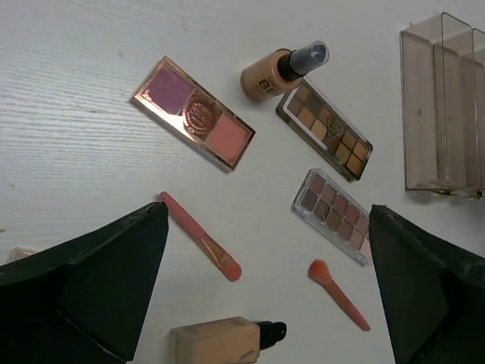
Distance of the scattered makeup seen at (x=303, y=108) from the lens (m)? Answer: 0.388 m from the camera.
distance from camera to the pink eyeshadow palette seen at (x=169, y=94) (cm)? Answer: I'd say 30.3 cm.
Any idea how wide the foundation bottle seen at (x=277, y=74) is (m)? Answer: Around 0.035 m, I'd say.
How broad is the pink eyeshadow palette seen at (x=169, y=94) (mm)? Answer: About 47 mm across.
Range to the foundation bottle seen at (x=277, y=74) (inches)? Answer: 12.3 in, roughly.
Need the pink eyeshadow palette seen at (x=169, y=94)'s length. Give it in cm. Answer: Looks like 10.3 cm.
